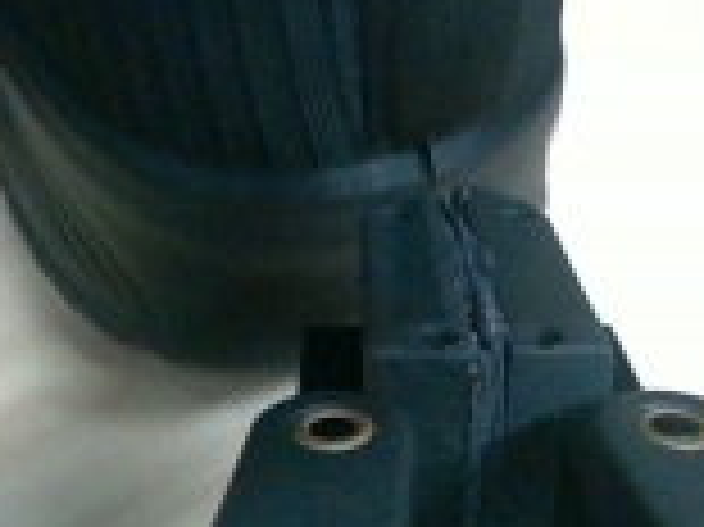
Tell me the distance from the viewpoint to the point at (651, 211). 0.195 metres
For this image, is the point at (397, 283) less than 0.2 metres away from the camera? Yes
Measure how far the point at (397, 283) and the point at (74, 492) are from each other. 0.080 metres
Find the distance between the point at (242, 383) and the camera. 0.160 metres
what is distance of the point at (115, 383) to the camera 0.156 metres
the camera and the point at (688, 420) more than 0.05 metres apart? Yes
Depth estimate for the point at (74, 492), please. 0.147 metres
